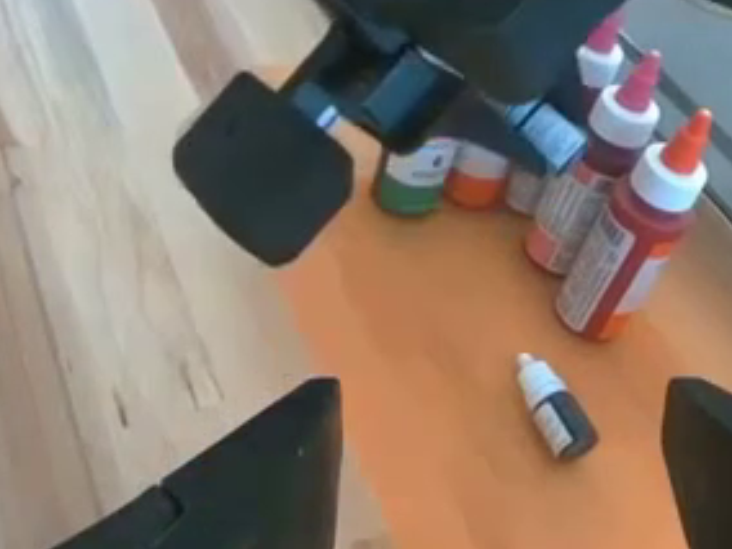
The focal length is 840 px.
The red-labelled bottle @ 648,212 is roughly 3 cm across.
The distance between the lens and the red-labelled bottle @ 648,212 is 34 cm.
